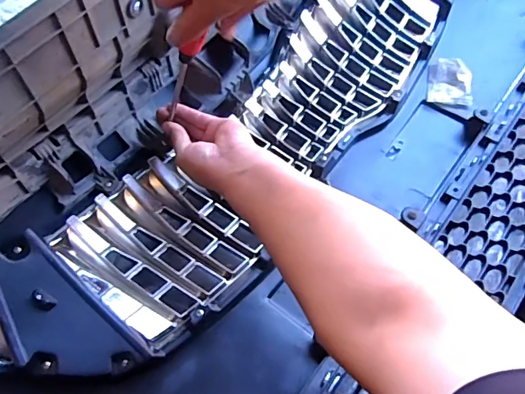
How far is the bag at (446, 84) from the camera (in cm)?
70.4
